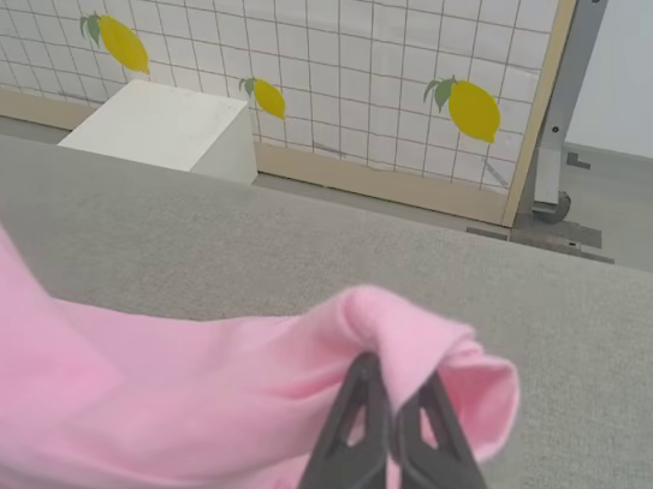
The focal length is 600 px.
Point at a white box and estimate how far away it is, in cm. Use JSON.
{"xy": [170, 127], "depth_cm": 93.1}
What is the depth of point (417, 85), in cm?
87.2
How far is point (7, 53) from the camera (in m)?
1.057
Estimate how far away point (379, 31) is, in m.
0.830
